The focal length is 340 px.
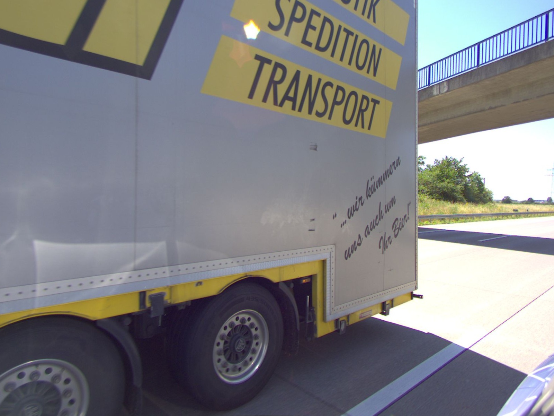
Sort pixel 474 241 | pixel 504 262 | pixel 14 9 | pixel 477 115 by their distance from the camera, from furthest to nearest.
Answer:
pixel 477 115 > pixel 474 241 > pixel 504 262 > pixel 14 9

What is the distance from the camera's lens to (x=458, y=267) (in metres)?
8.28

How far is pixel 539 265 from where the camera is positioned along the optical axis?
875 cm

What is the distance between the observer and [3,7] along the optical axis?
1.47 m

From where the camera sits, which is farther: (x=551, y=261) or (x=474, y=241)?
(x=474, y=241)

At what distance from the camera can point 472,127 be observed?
59.3ft

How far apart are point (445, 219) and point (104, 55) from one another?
32236mm

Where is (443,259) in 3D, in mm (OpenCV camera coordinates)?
(4427, 1318, 9396)

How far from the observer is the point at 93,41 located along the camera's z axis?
5.61ft

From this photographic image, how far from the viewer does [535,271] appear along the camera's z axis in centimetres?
790

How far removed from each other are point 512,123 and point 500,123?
50 cm

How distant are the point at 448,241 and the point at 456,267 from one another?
644 centimetres

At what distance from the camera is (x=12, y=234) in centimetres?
152

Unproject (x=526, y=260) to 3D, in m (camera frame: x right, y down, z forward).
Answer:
(6.70, 1.34, 9.55)

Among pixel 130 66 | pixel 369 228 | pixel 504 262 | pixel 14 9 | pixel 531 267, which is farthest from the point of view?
pixel 504 262

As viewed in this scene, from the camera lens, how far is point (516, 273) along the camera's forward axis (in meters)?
7.69

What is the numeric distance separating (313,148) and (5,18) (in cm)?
211

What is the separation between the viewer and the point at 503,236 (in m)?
16.4

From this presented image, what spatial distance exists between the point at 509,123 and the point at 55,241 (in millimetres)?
20386

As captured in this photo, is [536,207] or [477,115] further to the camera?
[536,207]

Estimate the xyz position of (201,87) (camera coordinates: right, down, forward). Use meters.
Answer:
(-0.48, -0.74, 2.17)

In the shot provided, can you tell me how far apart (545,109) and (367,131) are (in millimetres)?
15324

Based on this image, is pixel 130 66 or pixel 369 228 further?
pixel 369 228
